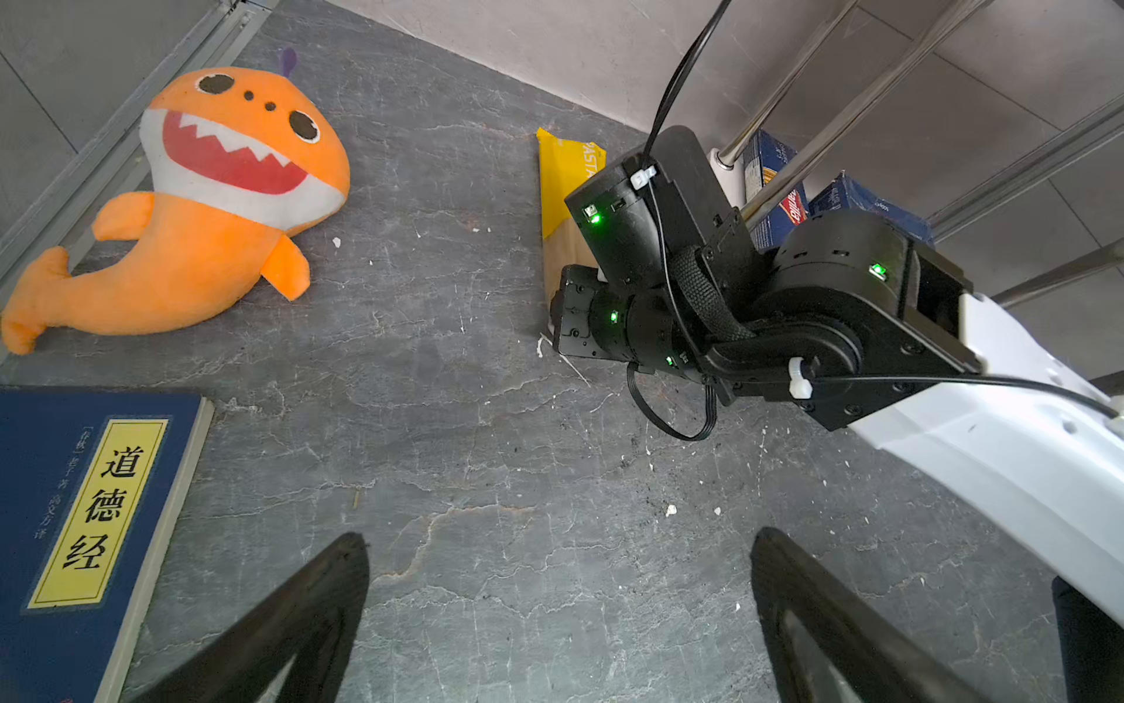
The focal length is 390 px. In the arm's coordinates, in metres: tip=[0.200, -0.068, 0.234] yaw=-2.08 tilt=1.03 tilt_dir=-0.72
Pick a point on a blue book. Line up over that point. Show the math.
Blue book: pixel (99, 455)
Going straight down, the gripper lands at: (452, 573)
Offset right in the image ~ -0.211 m
Offset up in the image ~ 0.058 m
Image right, in the arm's axes = (cos(yaw), sin(yaw)) = (cos(-2.08), sin(-2.08)) = (-0.487, -0.873)
Image up, in the arm's axes = (-sin(yaw), cos(yaw)) = (0.873, -0.487)
Move = offset right * image right + offset up * image up = -0.211 * (-0.487, -0.873) + 0.058 * (0.873, -0.487) = (0.153, 0.156) m
Target = tip + move = (0.200, -0.068) + (0.153, 0.156) = (0.353, 0.088) m
Distance to move = sqrt(0.153**2 + 0.156**2) = 0.219 m
Lined up to begin with (within 0.02 m)? 0.219 >= 0.02, so no
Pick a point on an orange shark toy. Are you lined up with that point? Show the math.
Orange shark toy: pixel (243, 150)
Going straight down, the gripper lands at: (452, 573)
Offset right in the image ~ -0.179 m
Offset up in the image ~ 0.234 m
Image right, in the arm's axes = (cos(yaw), sin(yaw)) = (cos(-2.08), sin(-2.08)) = (-0.487, -0.873)
Image up, in the arm's axes = (-sin(yaw), cos(yaw)) = (0.873, -0.487)
Move = offset right * image right + offset up * image up = -0.179 * (-0.487, -0.873) + 0.234 * (0.873, -0.487) = (0.291, 0.042) m
Target = tip + move = (0.200, -0.068) + (0.291, 0.042) = (0.491, -0.026) m
Distance to move = sqrt(0.291**2 + 0.042**2) = 0.294 m
Lined up (within 0.02 m)? 0.294 >= 0.02, so no
